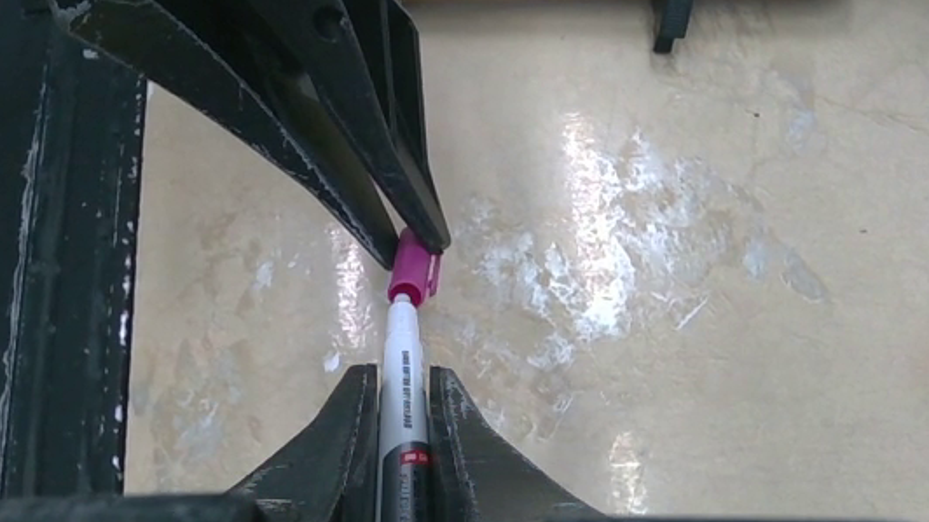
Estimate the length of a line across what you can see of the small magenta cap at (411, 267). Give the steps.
Actual size ≈ 1.4 cm
Endpoints: (395, 264), (438, 273)
Apparent size = √((438 − 395)² + (273 − 264)²) = 44 px
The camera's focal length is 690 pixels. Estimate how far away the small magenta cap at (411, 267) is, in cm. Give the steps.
Distance from the camera = focal length × actual size / apparent size = 690 × 1.4 / 44 = 22.0 cm
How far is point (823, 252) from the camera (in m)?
0.311
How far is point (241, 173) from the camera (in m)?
0.374
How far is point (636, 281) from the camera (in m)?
0.321
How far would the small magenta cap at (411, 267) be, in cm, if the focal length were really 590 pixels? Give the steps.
Distance from the camera = focal length × actual size / apparent size = 590 × 1.4 / 44 = 18.8 cm
